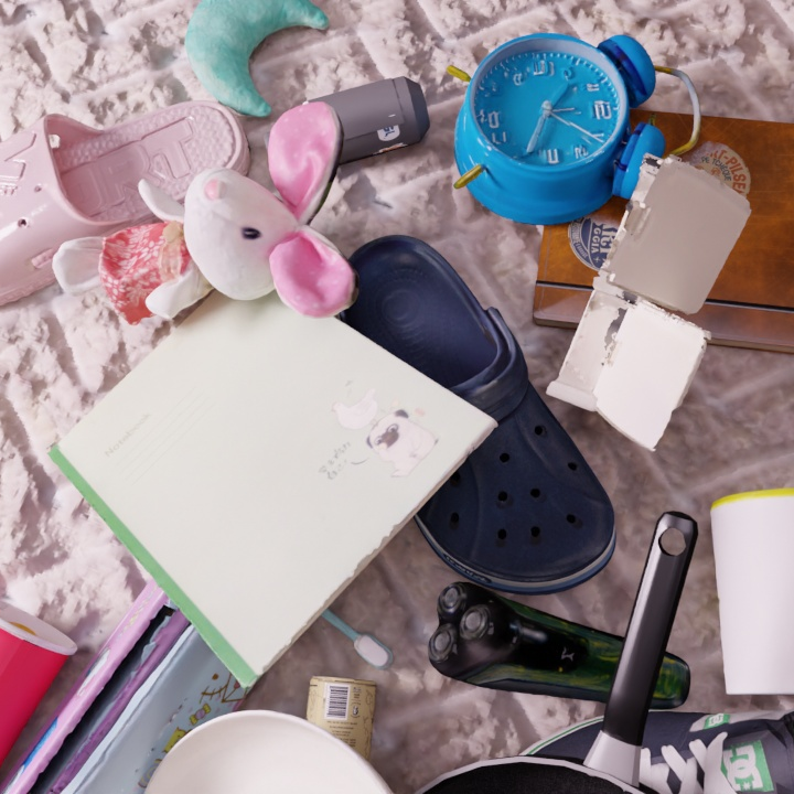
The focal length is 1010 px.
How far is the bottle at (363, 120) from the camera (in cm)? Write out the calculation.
Edge pixels: (311, 101), (429, 126)
Physical size parallel to the image plane ≈ 8.1 cm
Size in the image = √((429 - 311)² + (126 - 101)²) = 121 px
Depth = focal length × physical size / size in the image = 1010 × 8.1 / 121 = 67.6 cm
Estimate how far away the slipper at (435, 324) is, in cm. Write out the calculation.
Edge pixels: (360, 247), (560, 592)
Physical size parallel to the image plane ≈ 23.7 cm
Size in the image = √((560 - 360)² + (592 - 247)²) = 399 px
Depth = focal length × physical size / size in the image = 1010 × 23.7 / 399 = 60.0 cm
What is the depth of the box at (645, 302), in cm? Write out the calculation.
Edge pixels: (709, 174), (605, 420)
Physical size parallel to the image plane ≈ 14.1 cm
Size in the image = √((709 - 605)² + (420 - 174)²) = 267 px
Depth = focal length × physical size / size in the image = 1010 × 14.1 / 267 = 53.3 cm
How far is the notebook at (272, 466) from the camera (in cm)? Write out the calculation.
Edge pixels: (217, 657), (470, 403)
Physical size parallel to the image plane ≈ 20.7 cm
Size in the image = √((470 - 217)² + (657 - 403)²) = 359 px
Depth = focal length × physical size / size in the image = 1010 × 20.7 / 359 = 58.2 cm
